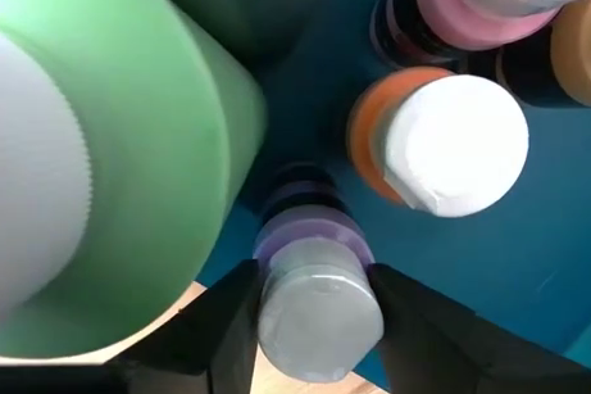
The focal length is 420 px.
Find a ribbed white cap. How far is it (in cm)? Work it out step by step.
Pixel: (319, 316)
Opposite edges: (321, 238), (321, 381)
Span in the image = 381 - 238 = 143 px
Physical span ≈ 3.2 cm
Distance = focal length * physical span / span in the image = 420 * 3.2 / 143 = 9.4 cm
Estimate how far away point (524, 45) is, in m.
0.116
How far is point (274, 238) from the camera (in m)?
0.110
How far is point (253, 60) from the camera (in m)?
0.159
